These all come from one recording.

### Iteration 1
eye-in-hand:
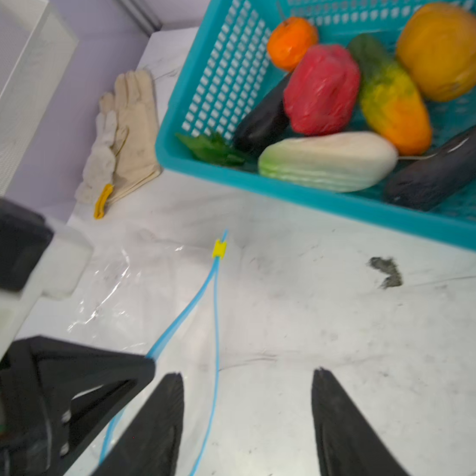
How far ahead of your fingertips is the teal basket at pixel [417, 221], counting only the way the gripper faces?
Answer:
3.4 inches forward.
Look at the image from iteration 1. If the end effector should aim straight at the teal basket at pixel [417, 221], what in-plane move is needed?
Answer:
About 4.0 inches to the right and 0.5 inches up.

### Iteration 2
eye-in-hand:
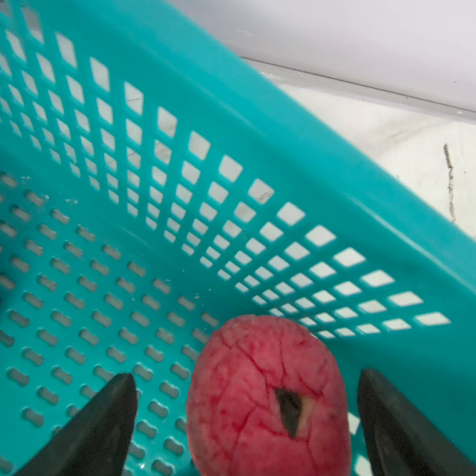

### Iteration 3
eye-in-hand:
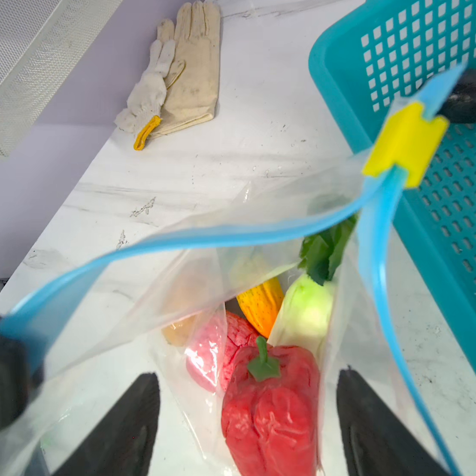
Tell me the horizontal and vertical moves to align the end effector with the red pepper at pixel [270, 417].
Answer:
Slide 0.6 inches to the right and 2.6 inches down.
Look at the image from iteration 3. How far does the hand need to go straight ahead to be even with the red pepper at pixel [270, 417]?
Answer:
Looks like 1.2 inches.
